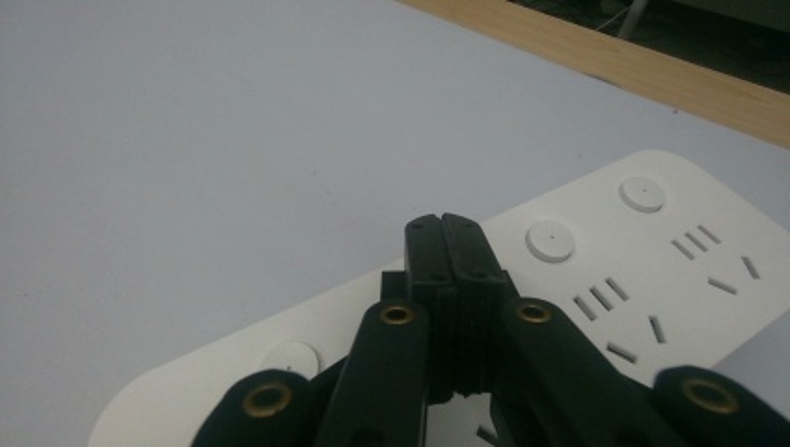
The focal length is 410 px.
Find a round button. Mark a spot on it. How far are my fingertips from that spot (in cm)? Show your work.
Where the fingertips would meet: pixel (426, 246), depth ≈ 11.2 cm
Round button: pixel (548, 241), depth ≈ 12.3 cm
Ahead = object depth - fingertip depth = 12.3 - 11.2 = 1.1 cm
Right of the fingertips ≈ 3.8 cm
Down from the fingertips ≈ -0.1 cm
Total distance = √(ahead² + right² + down²) = √(1.1² + 3.8² + (-0.1)²) = 4.0 cm
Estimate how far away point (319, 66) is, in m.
0.233
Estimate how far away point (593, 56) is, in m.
0.279
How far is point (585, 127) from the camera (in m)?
0.207
